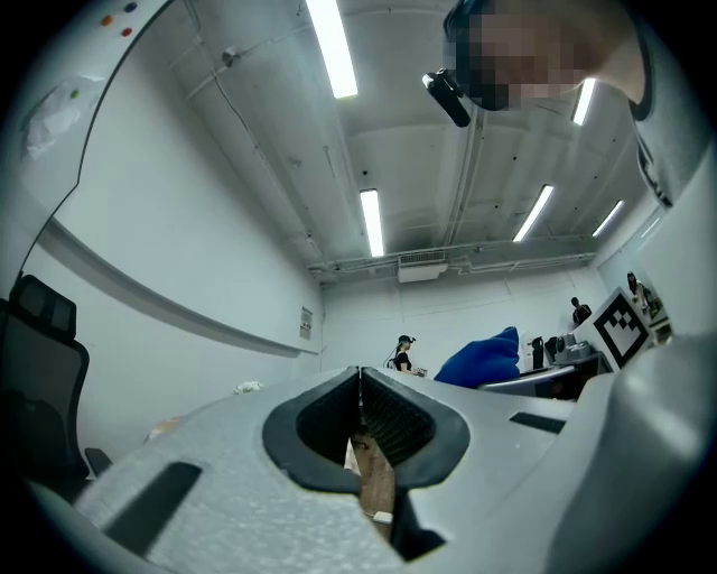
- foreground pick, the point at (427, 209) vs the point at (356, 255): The point at (427, 209).
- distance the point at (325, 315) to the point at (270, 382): 6.2 feet.
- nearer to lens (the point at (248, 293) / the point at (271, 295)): The point at (248, 293).
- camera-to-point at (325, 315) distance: 12.0 feet.
